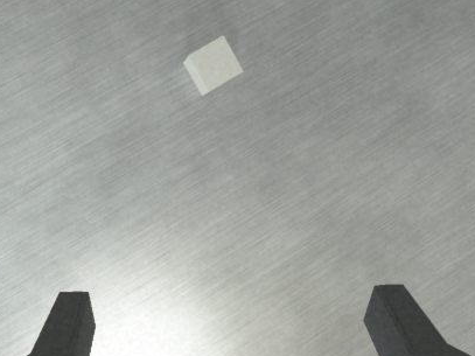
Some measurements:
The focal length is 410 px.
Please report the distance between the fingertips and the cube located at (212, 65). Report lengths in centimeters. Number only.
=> 21.9
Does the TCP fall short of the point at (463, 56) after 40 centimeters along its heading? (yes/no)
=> No.
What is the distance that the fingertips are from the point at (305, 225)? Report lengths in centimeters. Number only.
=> 25.6
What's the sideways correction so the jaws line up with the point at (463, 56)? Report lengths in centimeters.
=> right by 22.9
